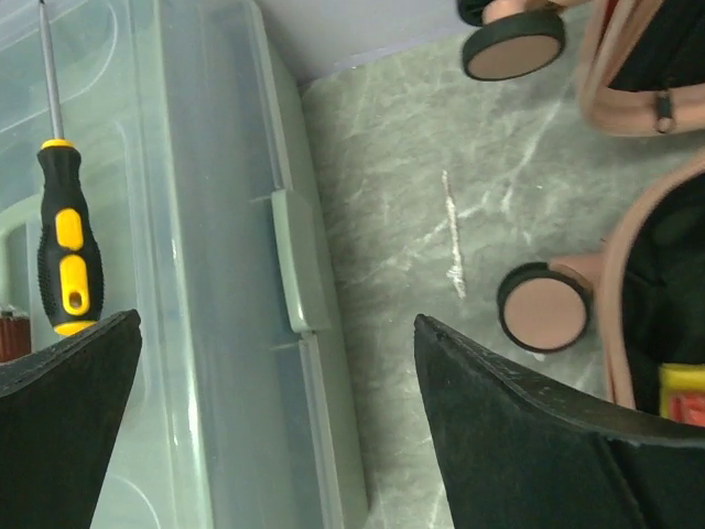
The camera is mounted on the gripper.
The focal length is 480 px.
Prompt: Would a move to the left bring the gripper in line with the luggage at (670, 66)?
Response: no

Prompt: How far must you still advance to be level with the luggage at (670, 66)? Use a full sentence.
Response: Ignoring sideways offset, the luggage at (670, 66) is ahead of the fingertips along the approach axis by 5.7 inches.

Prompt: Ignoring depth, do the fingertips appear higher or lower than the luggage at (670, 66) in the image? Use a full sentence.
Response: The fingertips are lower in the image.

